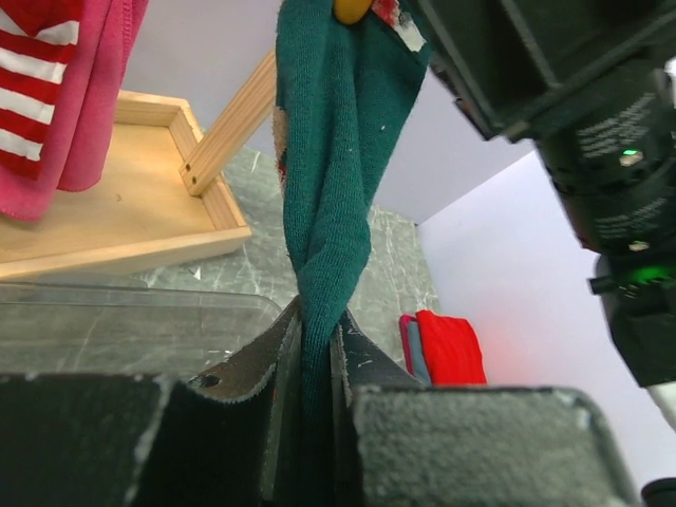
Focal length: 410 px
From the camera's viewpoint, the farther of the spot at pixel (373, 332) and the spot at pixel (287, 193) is the spot at pixel (373, 332).
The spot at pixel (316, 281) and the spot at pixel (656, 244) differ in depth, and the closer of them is the spot at pixel (316, 281).
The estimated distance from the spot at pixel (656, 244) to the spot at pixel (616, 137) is 2.9 inches.
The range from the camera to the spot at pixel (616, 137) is 7.0 inches.
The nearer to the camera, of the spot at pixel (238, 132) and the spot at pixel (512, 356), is the spot at pixel (238, 132).
